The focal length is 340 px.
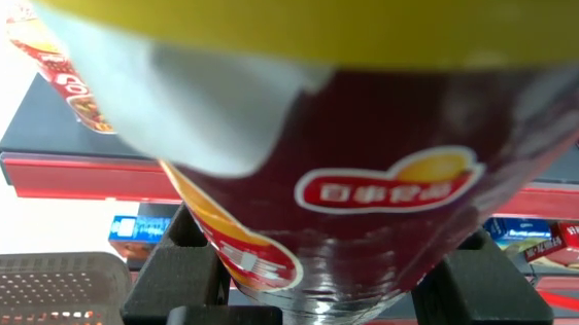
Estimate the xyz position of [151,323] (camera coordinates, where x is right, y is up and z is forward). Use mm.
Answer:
(-28, -33, 69)

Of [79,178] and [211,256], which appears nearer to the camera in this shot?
[211,256]

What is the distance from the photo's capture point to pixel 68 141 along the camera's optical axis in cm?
31.4

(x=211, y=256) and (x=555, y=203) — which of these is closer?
(x=211, y=256)

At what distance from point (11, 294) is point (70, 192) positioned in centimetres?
11.6

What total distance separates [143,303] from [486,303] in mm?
72

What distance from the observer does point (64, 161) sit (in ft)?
1.002

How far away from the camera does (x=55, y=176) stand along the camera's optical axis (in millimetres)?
309

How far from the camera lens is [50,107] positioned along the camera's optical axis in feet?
1.090

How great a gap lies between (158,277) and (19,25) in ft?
0.854

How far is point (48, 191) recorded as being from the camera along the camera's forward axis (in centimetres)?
31.6

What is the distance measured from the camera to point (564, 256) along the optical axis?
683 mm

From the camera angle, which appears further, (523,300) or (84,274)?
(84,274)

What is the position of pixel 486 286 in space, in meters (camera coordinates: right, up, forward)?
(0.043, -0.027, 0.074)

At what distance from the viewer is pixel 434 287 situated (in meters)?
0.081

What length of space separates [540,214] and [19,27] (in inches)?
20.06

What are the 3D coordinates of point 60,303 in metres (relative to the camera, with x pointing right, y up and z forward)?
(-0.238, -0.147, 0.342)

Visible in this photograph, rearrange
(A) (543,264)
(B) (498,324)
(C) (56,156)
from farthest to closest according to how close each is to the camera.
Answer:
(A) (543,264) → (C) (56,156) → (B) (498,324)

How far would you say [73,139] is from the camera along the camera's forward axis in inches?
12.41

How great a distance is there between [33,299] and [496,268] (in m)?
0.411

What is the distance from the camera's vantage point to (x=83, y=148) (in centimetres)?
31.2

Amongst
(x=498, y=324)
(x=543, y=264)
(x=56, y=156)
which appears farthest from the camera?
(x=543, y=264)

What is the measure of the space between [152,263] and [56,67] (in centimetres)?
22.5
